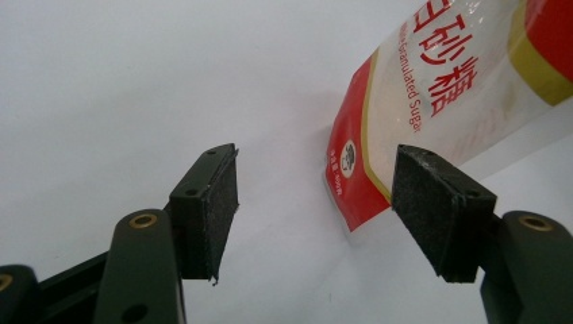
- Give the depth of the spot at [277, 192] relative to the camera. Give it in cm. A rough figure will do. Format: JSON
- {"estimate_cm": 19}
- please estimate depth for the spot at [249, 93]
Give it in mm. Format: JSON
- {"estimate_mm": 221}
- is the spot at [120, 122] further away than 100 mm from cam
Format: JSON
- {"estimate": true}
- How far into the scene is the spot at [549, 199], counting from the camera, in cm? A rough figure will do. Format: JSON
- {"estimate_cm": 26}
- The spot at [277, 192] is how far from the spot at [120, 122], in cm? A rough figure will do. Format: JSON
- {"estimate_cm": 11}
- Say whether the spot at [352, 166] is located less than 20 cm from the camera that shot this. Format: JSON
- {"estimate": true}
